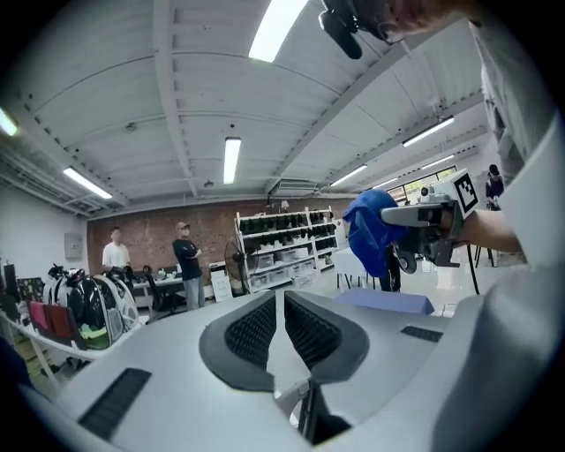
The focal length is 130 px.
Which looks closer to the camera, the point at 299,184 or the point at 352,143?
the point at 352,143

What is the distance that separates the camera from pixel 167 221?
2897 mm

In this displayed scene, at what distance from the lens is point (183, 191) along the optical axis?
3097 millimetres

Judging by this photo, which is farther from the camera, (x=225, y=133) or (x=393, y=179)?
(x=393, y=179)

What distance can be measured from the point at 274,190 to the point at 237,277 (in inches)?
104.78

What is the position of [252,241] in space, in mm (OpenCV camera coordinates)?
(-720, 386, 3416)

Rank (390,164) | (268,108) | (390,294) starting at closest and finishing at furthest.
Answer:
(390,294) → (268,108) → (390,164)

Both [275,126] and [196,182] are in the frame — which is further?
[196,182]

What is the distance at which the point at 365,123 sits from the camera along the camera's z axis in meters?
1.825

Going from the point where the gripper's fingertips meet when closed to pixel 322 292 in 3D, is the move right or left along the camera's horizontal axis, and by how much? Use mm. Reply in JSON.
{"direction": "right", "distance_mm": 910}

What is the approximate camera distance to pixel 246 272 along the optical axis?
9.797 feet

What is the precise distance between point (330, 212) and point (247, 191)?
277.4cm

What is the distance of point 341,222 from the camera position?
450.4cm

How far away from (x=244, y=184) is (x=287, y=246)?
7.075 ft

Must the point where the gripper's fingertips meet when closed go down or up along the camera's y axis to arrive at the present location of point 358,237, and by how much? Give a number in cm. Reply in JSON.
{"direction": "up", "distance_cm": 3.5}

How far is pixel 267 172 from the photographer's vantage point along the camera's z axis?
129.75 inches

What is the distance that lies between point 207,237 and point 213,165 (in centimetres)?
184.1

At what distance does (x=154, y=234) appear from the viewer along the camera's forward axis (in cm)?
270.5

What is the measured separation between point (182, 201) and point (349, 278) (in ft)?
14.907

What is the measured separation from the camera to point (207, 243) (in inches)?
128.17

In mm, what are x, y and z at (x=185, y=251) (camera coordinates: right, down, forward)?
(-1396, 366, 1739)

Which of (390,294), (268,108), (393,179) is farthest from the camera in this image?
(393,179)

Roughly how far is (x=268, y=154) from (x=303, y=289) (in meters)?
3.107

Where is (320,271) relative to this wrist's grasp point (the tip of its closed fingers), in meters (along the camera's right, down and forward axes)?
(1.163, 1.257, 3.592)

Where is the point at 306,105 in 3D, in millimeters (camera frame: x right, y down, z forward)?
(378, -1700, 1477)

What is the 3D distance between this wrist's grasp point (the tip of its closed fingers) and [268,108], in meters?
2.142

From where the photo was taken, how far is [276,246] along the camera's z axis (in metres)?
3.402
